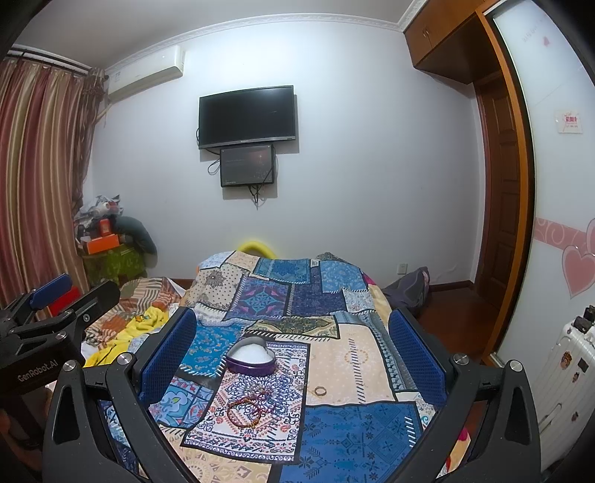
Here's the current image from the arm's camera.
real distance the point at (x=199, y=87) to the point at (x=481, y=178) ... 2.6 metres.
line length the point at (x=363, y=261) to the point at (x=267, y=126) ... 1.3 metres.
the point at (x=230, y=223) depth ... 1.7 metres.
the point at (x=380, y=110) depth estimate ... 1.5 metres.
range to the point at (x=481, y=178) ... 1.5 metres.
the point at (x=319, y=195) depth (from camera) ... 1.7 metres.
